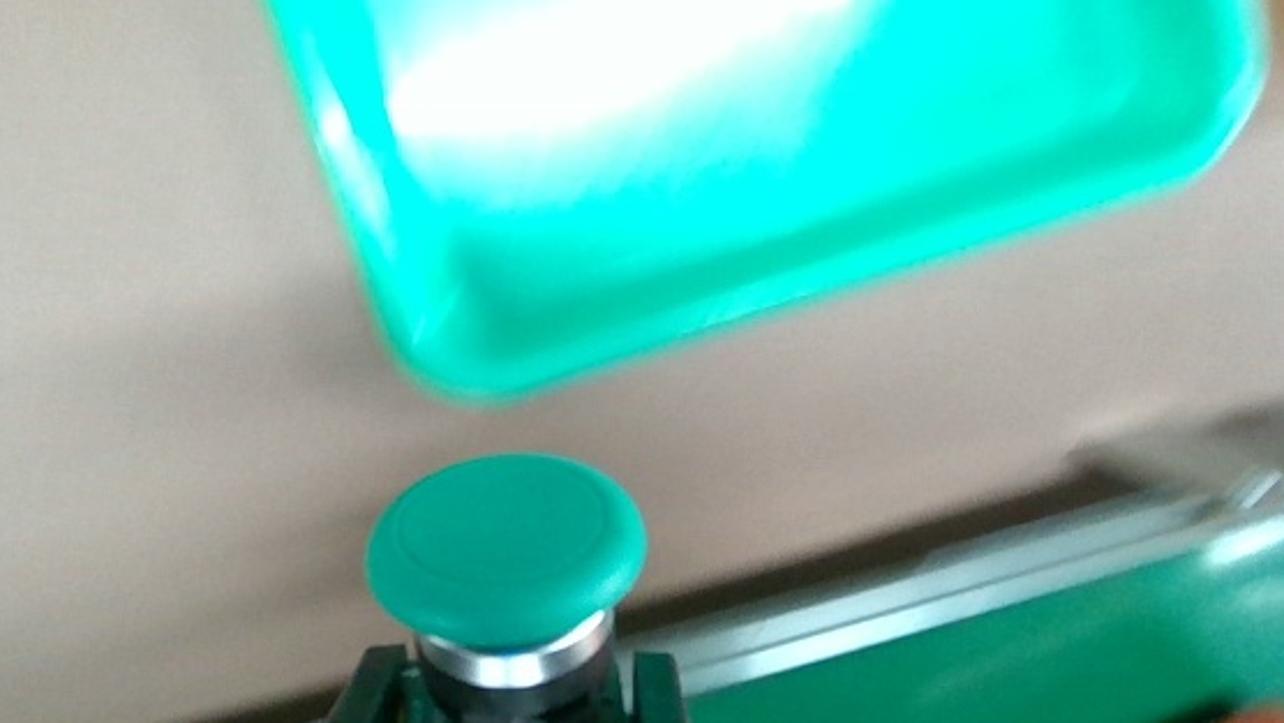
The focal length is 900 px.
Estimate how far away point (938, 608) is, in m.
0.226
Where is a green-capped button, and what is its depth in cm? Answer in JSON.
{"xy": [502, 548], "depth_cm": 12.9}
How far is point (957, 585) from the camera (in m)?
0.233
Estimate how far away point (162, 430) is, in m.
0.272
